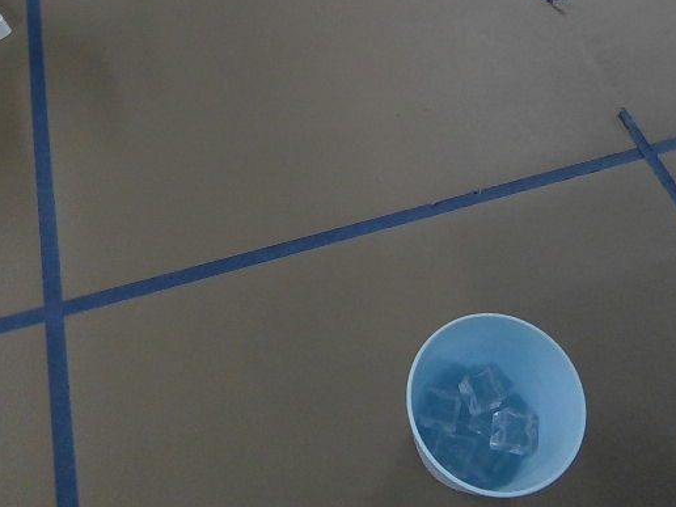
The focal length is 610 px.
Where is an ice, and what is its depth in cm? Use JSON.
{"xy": [484, 389], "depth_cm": 31.4}
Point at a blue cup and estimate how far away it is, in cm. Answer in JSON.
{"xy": [503, 341], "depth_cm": 29.4}
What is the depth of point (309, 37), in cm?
47.4
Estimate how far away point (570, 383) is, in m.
0.273
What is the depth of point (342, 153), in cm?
42.0
